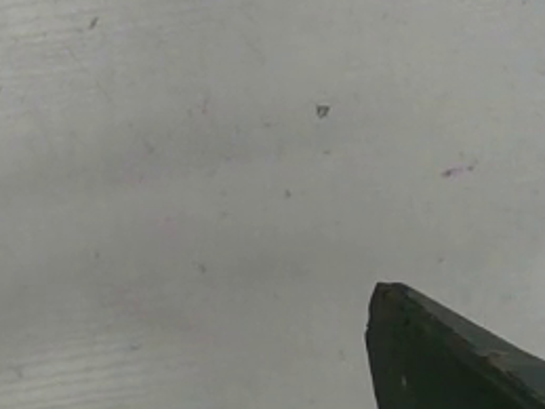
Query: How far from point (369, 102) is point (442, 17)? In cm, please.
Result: 4.1 cm
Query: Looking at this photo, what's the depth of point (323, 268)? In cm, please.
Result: 33.4 cm
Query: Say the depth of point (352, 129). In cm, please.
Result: 33.2 cm
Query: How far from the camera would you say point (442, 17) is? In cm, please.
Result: 33.8 cm
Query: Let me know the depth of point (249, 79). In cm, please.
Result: 31.9 cm
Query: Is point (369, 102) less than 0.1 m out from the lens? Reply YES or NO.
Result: NO
